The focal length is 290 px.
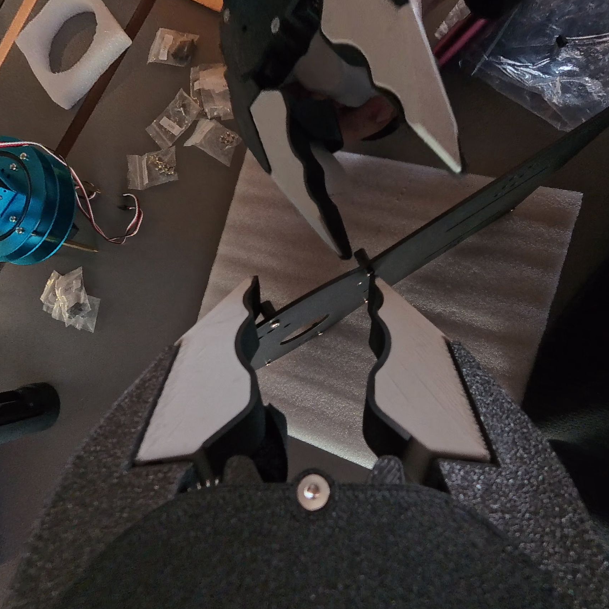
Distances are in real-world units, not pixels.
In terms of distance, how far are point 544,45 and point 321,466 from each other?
0.431m

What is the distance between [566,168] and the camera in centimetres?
23.6

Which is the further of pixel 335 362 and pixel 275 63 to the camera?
pixel 335 362

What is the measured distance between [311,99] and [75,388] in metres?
0.391

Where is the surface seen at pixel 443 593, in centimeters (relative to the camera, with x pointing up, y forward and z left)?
(-4.1, 3.9, -2.0)

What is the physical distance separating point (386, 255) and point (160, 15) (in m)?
0.436

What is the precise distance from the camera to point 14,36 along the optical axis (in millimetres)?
494

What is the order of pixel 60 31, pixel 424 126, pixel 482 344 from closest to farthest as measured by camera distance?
pixel 424 126 < pixel 482 344 < pixel 60 31

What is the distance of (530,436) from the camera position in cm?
6.3

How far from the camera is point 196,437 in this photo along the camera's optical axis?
0.065 meters

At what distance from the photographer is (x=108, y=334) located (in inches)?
13.40

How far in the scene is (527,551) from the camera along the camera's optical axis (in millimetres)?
46

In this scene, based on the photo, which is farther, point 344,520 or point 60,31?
point 60,31

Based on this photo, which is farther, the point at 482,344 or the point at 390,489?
the point at 482,344

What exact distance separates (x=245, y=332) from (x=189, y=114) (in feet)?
1.113

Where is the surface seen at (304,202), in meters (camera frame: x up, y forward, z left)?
(0.053, 0.151, -0.001)

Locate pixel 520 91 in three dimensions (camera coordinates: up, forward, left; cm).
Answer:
(19.0, 24.8, -19.3)

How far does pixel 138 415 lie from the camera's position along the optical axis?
0.071 meters

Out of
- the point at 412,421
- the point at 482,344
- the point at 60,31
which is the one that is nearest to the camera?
the point at 412,421

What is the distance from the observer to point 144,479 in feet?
0.190

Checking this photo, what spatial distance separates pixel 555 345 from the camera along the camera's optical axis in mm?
225

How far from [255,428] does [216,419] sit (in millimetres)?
10

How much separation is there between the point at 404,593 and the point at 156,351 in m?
0.334
